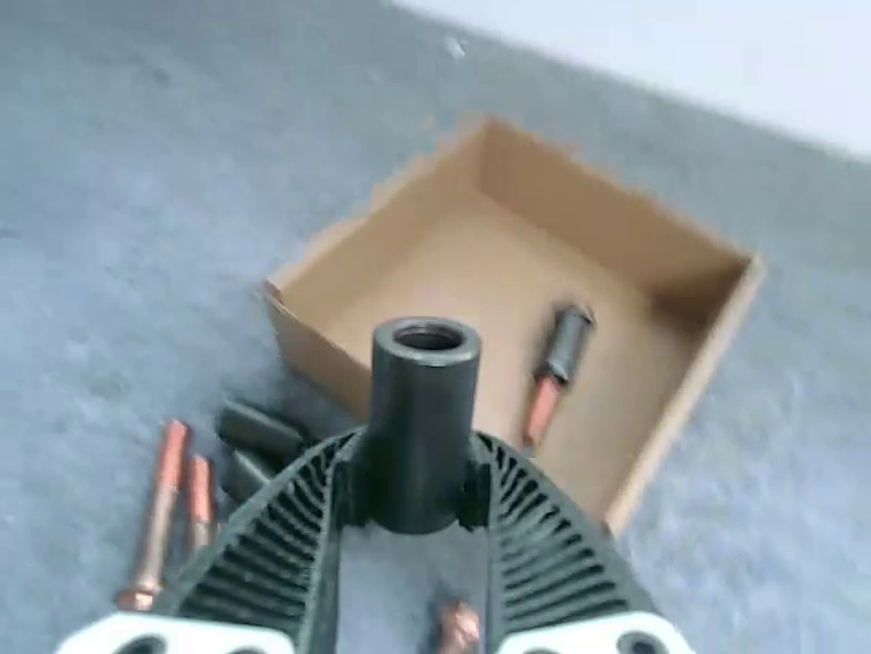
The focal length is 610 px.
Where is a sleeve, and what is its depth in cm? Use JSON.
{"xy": [423, 410], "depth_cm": 10.5}
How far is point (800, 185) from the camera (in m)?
0.391
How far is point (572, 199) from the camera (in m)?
0.316
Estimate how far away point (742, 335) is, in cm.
31.5
